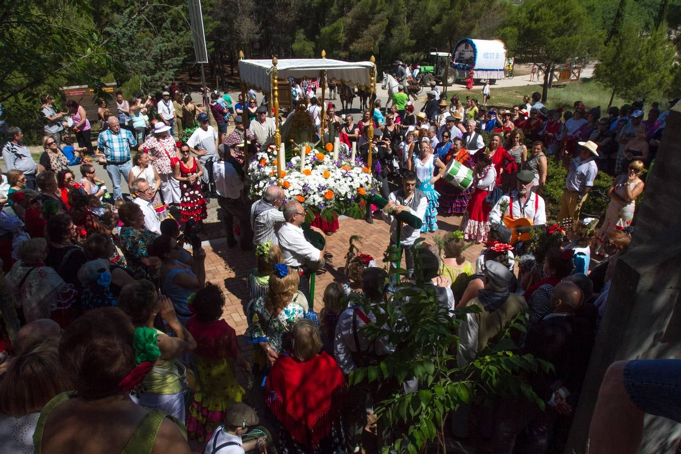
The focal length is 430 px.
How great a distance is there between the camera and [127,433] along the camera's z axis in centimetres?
168

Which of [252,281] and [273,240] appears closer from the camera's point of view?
[252,281]

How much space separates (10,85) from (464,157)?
7.78 metres

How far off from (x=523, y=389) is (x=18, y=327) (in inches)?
152

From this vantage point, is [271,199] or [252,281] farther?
[271,199]

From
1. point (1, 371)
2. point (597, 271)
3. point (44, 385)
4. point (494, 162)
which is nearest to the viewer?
point (44, 385)

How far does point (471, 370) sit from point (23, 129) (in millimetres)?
5012

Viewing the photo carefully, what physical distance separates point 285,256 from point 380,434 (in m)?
2.32

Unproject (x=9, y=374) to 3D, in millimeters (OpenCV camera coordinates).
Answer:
(-1654, 738, 2141)

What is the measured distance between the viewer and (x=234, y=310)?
5910 mm

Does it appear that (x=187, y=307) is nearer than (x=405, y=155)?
Yes

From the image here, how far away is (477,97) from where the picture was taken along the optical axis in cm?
2916

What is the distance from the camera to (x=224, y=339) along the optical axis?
3529 mm

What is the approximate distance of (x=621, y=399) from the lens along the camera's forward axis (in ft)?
5.16

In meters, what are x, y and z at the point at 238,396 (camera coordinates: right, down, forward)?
(-0.90, 1.49, 3.77)

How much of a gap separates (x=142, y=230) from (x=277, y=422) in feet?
8.77

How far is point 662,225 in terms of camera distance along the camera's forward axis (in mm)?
2527

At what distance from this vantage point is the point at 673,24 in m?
32.9

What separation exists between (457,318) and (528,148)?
1157 centimetres

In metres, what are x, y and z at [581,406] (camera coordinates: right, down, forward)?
(1.71, 1.27, 3.03)

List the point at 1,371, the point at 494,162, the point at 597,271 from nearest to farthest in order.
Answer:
the point at 1,371
the point at 597,271
the point at 494,162

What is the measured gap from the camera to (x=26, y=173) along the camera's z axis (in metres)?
8.00

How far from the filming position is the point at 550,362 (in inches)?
119
